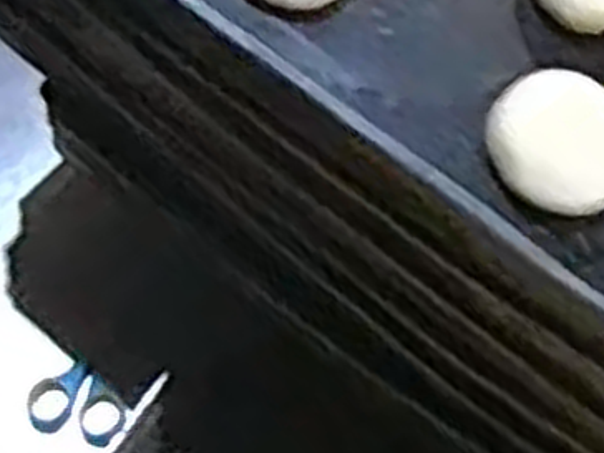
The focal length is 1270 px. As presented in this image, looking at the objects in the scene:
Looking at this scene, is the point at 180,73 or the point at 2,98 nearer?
the point at 180,73

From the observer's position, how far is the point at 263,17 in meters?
0.64

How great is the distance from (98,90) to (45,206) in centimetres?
18.7

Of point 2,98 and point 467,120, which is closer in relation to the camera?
point 467,120

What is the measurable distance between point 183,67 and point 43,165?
0.28 meters

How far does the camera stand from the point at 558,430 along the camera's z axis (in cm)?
65.6

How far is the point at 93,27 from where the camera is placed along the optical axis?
69.7 cm

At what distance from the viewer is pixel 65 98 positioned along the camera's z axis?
0.74 metres

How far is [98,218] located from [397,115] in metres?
0.29

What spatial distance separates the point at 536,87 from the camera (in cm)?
61.6

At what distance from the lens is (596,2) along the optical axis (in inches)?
25.35

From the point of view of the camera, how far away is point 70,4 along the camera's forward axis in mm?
702

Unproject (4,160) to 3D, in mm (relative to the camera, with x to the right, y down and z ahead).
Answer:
(-212, -47, 898)

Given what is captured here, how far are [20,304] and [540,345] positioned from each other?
1.250ft

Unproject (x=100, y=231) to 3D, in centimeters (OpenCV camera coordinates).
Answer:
(-13.4, 0.3, 83.8)

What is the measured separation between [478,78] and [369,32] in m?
0.06

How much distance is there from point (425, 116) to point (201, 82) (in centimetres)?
11.6

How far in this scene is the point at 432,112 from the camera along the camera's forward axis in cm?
62.6

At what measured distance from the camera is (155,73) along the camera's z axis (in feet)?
2.20

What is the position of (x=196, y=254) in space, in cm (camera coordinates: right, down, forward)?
(-6.3, 1.7, 76.2)
